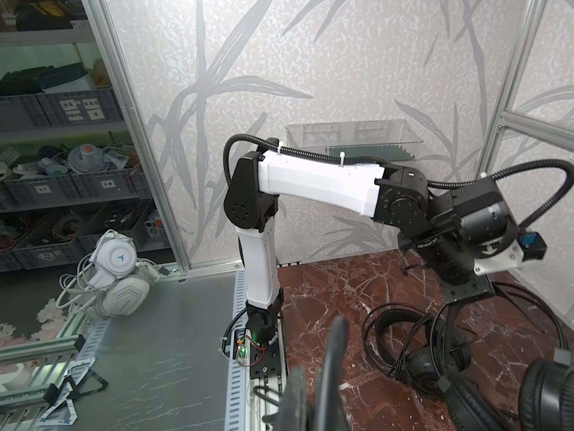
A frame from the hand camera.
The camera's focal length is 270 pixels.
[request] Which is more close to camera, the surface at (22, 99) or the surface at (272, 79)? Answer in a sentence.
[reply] Comparing how far the surface at (22, 99) and the surface at (272, 79) are from the camera, the nearer is the surface at (272, 79).
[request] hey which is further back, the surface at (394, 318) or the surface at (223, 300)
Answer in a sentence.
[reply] In terms of distance to the camera, between the surface at (394, 318) and the surface at (223, 300) the larger belongs to the surface at (223, 300).
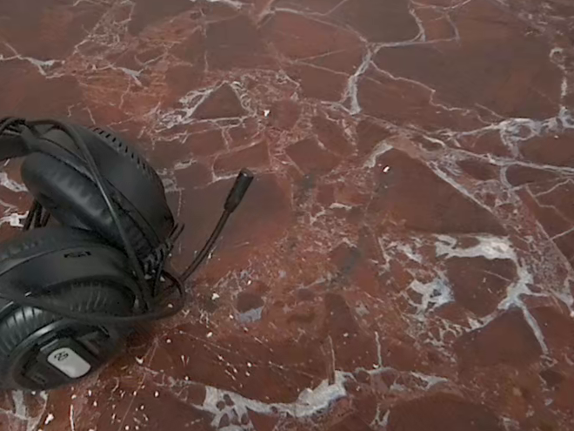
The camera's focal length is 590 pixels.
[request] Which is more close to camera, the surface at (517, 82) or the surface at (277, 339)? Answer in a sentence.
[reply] Comparing how far the surface at (517, 82) and the surface at (277, 339) are from the camera, the nearer is the surface at (277, 339).
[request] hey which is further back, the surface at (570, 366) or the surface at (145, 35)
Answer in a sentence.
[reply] In terms of distance to the camera, between the surface at (570, 366) and the surface at (145, 35) the larger belongs to the surface at (145, 35).
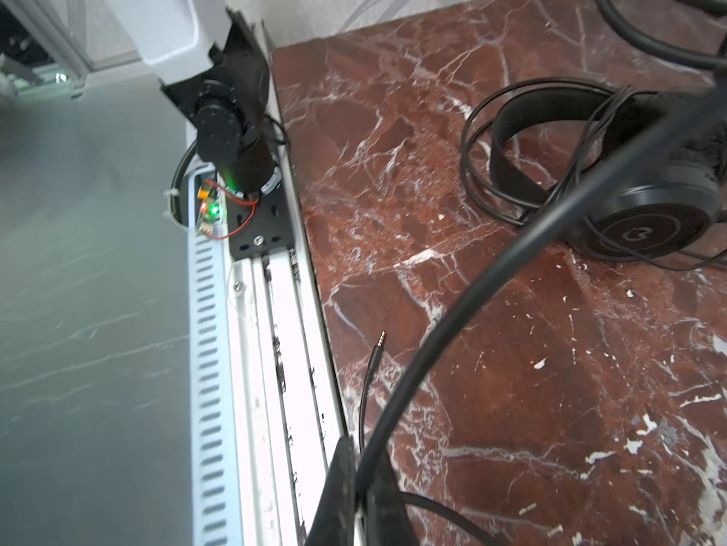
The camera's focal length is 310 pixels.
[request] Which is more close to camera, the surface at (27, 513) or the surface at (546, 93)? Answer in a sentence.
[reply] Comparing how far the surface at (27, 513) and the surface at (546, 93) are from the camera, the nearer is the surface at (27, 513).
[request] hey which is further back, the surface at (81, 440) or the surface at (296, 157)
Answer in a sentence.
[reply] In terms of distance to the camera, between the surface at (81, 440) and the surface at (296, 157) the larger belongs to the surface at (296, 157).
